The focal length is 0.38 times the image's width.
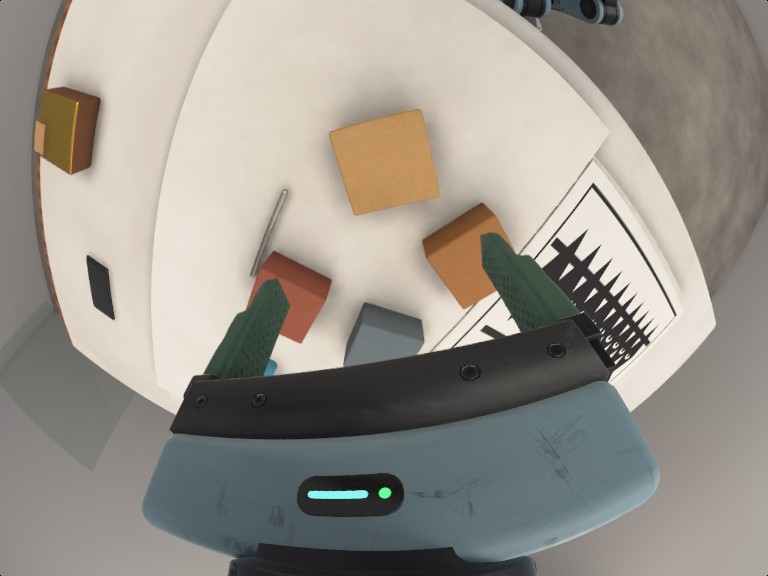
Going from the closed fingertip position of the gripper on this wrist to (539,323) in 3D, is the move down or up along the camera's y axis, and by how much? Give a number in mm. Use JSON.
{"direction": "down", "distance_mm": 20}

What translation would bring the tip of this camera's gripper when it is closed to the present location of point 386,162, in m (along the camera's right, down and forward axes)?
(0.005, -0.110, 0.102)

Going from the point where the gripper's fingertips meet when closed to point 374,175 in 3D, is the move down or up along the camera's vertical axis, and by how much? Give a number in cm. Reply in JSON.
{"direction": "up", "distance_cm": 9.9}

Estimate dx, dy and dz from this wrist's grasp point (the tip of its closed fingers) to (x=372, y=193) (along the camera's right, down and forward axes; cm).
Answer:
(-0.9, -8.4, 11.9)

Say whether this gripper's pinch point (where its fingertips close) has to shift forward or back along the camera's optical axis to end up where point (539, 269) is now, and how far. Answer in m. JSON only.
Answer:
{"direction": "back", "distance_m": 0.049}

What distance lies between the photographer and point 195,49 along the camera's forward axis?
22.5cm

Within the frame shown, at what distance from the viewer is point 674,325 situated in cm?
46.6

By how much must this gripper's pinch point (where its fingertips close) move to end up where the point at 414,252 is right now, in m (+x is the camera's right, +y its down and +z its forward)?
(0.041, -0.036, 0.209)

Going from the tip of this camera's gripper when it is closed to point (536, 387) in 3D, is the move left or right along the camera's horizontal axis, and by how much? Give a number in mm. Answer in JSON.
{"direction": "right", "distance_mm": 33}

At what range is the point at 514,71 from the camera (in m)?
0.233

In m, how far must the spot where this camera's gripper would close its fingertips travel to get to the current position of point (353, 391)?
0.097

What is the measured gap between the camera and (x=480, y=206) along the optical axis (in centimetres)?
31.3

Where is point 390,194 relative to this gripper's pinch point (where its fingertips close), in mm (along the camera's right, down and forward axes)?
(9, -83, 120)

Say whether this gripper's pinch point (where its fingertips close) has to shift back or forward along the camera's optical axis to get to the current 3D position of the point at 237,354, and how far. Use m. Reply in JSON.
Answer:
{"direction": "back", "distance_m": 0.050}

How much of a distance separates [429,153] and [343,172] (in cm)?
8.4

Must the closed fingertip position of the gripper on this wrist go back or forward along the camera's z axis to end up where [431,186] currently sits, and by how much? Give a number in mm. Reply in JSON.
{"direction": "forward", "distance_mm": 114}

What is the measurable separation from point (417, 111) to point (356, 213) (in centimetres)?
11.7

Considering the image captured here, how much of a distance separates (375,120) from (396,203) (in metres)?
0.084

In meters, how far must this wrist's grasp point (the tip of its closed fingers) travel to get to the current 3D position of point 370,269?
0.224

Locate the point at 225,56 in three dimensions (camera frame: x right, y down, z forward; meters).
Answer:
(-0.183, -0.267, 0.222)
